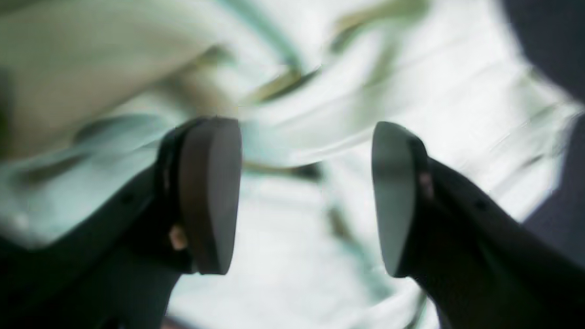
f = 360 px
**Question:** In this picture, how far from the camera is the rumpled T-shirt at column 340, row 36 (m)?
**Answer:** Approximately 0.177 m

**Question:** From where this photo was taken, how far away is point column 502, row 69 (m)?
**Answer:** Approximately 0.227 m

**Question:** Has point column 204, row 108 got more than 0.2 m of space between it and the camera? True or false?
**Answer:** False

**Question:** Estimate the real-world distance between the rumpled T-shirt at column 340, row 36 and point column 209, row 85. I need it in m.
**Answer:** Approximately 0.068 m

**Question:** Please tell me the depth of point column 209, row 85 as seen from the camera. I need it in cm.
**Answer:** Approximately 16.0 cm

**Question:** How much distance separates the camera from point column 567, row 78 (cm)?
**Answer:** Approximately 25.9 cm

